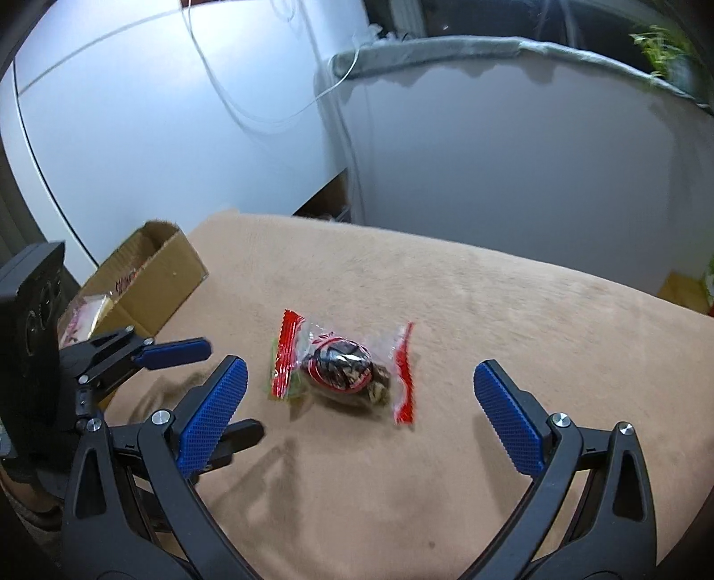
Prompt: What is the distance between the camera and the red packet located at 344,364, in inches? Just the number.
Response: 5.5

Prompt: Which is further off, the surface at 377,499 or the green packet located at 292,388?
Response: green packet located at 292,388

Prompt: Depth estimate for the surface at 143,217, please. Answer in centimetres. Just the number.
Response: 32.1

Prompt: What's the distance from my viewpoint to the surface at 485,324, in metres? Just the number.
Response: 0.168

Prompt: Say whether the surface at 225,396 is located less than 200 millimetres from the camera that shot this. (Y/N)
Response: Y

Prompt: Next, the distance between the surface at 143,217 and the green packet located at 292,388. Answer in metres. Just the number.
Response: 0.371

